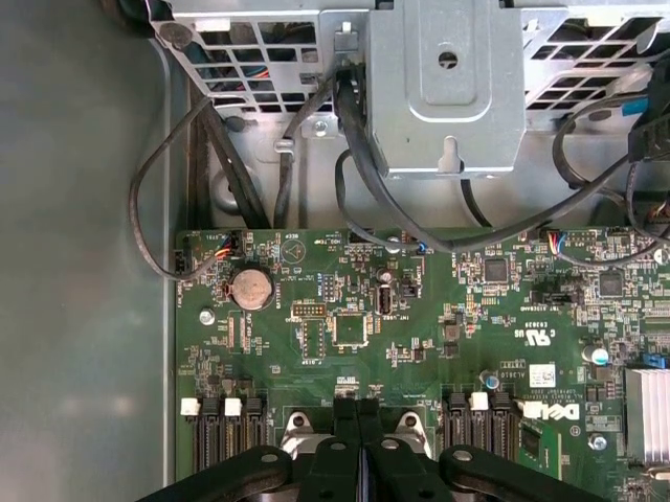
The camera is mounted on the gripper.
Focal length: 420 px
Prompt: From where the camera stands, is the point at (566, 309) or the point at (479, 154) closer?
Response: The point at (479, 154)

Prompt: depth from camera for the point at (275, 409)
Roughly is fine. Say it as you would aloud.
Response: Eight inches

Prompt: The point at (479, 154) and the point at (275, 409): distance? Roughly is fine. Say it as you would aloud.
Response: Six inches

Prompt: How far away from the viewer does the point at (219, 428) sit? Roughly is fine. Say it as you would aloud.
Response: Eight inches

